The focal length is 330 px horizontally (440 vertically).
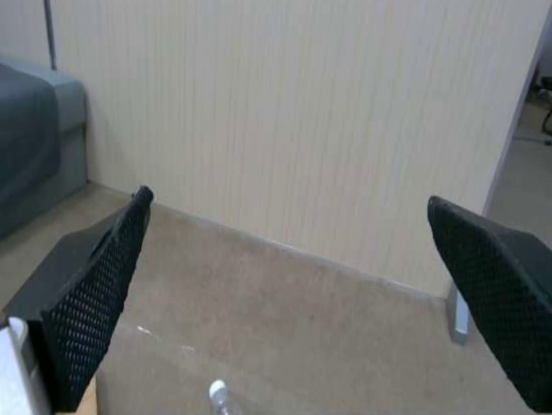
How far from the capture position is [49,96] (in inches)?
36.34

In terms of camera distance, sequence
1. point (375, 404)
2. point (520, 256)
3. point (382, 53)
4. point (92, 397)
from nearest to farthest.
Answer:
point (520, 256) < point (92, 397) < point (375, 404) < point (382, 53)

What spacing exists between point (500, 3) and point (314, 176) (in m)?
0.517

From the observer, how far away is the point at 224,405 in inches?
23.34

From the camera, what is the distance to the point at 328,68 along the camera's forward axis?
0.862 m

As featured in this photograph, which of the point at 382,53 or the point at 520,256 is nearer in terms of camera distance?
the point at 520,256

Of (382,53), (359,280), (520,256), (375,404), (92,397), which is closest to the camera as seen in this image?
(520,256)

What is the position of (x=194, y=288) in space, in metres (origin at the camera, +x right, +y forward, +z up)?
(-0.211, 0.842, -0.158)

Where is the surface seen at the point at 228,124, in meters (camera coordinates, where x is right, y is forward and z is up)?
(-0.142, 0.974, 0.185)

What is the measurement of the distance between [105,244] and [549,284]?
115 millimetres

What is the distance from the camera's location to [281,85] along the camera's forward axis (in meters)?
0.903

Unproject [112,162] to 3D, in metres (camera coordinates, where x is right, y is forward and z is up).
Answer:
(-0.569, 1.121, 0.116)

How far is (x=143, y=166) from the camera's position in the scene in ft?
3.584

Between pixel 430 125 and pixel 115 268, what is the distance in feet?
2.869

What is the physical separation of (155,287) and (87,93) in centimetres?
59.6

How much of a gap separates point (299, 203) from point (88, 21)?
777 millimetres

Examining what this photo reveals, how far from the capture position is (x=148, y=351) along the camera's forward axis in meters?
0.674

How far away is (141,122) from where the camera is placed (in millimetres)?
1047

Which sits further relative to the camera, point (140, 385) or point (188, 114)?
point (188, 114)

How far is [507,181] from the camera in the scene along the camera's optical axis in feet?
6.183

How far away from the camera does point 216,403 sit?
59.3 centimetres

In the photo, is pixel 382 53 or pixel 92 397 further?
pixel 382 53

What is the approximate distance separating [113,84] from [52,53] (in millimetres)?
237
